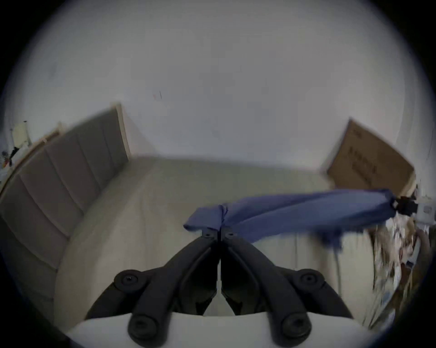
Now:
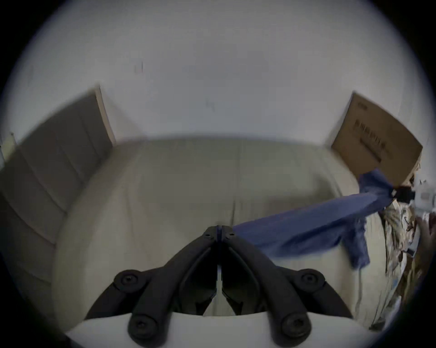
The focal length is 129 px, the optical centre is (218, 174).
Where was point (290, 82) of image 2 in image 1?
[287, 114]
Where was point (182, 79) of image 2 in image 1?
[193, 109]
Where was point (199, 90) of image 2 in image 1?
[207, 120]
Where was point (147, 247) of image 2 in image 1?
[156, 246]
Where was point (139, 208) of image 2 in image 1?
[152, 216]
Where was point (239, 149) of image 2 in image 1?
[238, 173]
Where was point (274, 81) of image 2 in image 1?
[272, 113]
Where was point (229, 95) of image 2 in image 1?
[232, 125]
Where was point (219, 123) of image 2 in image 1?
[223, 149]
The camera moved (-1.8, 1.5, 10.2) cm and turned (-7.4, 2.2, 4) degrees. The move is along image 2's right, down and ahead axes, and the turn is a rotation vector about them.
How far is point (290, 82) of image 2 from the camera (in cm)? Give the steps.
Match in image 1: (287, 114)
Lens distortion: too large to triangulate
Depth by eye ≈ 45.7 cm
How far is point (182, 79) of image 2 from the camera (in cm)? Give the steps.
Match in image 1: (193, 109)
Lens distortion: too large to triangulate
Depth by eye ≈ 44.7 cm
